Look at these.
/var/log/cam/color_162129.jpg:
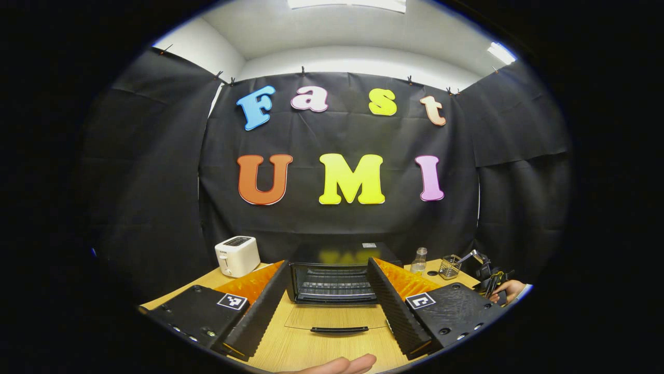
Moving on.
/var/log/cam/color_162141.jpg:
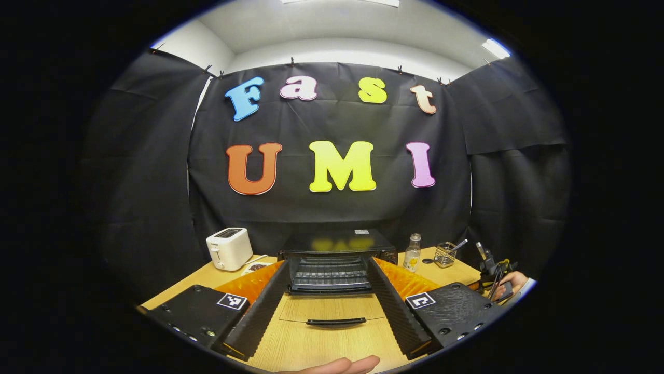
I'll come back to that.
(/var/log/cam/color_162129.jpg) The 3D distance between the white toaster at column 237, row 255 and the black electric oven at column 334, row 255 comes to 36cm.
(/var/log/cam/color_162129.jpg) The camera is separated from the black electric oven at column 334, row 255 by 46cm.
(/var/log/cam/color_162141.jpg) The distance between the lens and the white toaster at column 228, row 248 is 48cm.
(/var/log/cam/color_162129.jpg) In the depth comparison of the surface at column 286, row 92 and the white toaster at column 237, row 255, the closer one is the white toaster at column 237, row 255.
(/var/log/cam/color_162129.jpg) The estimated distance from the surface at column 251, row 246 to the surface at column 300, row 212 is 30cm.
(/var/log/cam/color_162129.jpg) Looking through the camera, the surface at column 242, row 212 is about 76cm away.
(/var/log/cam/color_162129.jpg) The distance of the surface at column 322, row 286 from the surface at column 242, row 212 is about 57cm.
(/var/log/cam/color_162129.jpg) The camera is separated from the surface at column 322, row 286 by 47cm.
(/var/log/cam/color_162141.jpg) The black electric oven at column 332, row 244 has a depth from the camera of 45cm.
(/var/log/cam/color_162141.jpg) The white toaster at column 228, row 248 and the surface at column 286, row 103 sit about 84cm from each other.
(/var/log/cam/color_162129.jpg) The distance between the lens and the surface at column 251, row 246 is 62cm.
